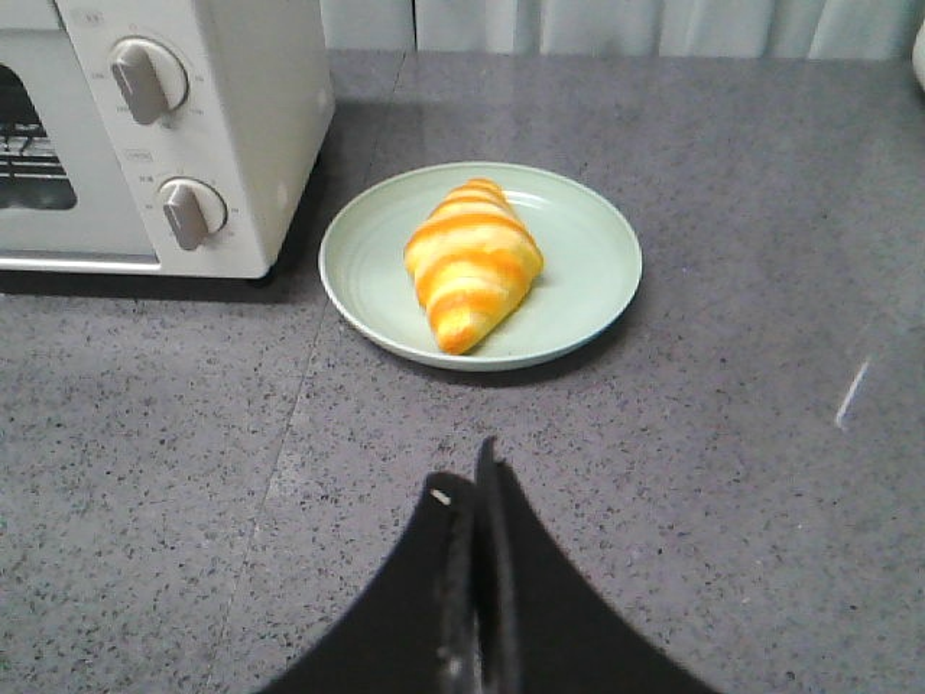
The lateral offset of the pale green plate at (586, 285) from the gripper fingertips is 7.4 cm right.
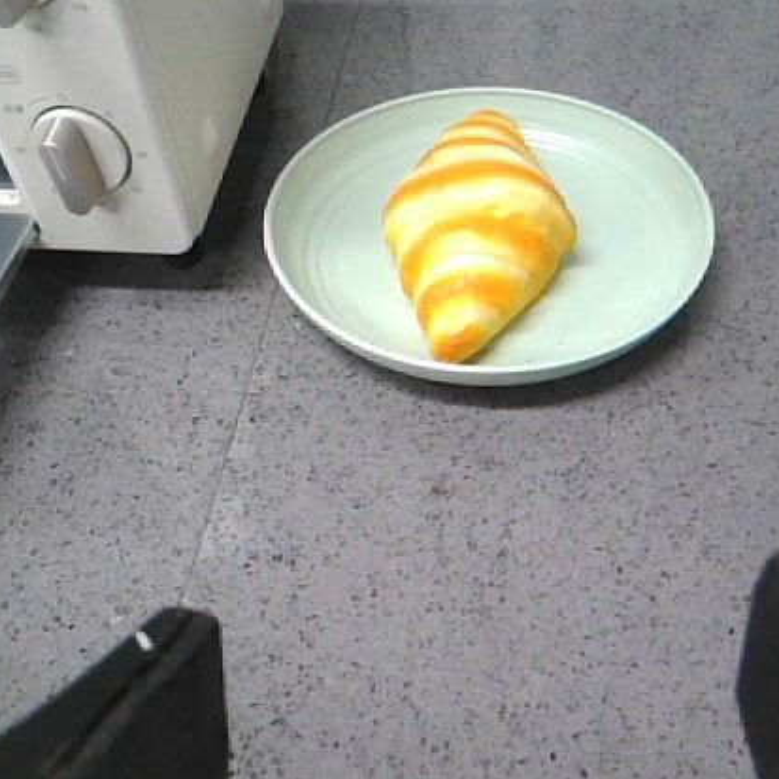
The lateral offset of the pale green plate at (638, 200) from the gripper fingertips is 8.0 cm right.
